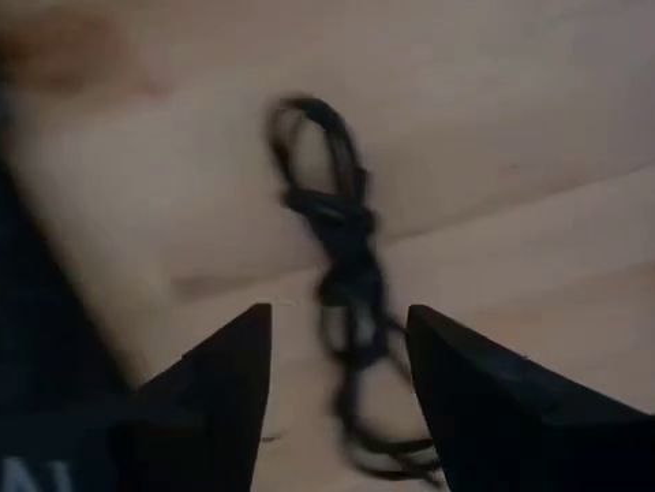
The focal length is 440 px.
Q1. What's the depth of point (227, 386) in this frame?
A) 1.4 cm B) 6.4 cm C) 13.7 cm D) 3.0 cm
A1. B) 6.4 cm

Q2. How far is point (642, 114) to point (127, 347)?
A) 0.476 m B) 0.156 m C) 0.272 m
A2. C) 0.272 m

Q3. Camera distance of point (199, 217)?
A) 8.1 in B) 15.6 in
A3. A) 8.1 in

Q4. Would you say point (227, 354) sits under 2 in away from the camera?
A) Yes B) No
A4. B) No

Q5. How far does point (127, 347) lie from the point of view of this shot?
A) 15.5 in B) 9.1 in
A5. B) 9.1 in

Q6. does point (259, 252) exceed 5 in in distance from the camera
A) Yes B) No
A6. A) Yes

